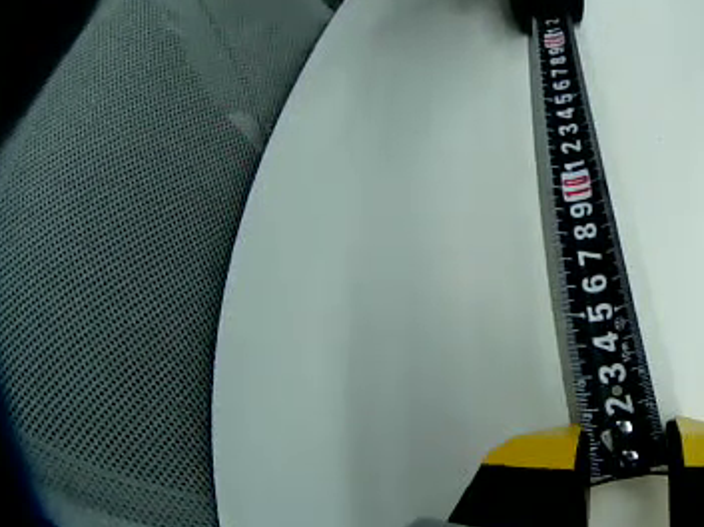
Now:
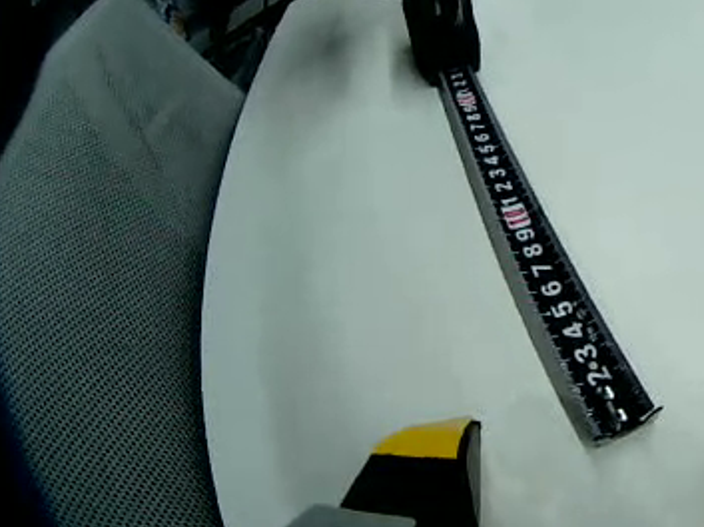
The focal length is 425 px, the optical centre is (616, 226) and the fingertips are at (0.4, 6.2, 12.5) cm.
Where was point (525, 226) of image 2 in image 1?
[584, 199]
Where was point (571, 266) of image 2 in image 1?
[622, 260]
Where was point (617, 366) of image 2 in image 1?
[642, 400]
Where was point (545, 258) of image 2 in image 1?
[596, 244]
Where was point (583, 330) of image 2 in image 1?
[617, 344]
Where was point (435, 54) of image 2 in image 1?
out of view
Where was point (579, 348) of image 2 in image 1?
[606, 365]
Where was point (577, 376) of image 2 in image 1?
[593, 400]
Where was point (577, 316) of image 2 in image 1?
[614, 325]
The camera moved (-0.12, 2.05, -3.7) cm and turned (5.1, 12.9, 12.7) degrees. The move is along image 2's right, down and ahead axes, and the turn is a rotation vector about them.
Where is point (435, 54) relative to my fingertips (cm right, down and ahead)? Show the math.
Match in image 1: out of view, so can't triangulate
Estimated depth ≈ 23.5 cm
Right of the camera ≈ -11.4 cm
Down from the camera ≈ -10.8 cm
Offset = (right, down, depth) - fingertips = (-11.4, -10.8, 23.5) - (0.4, 6.2, 12.5) = (-11.8, -17.0, 11.0) cm
Between the fingers? no
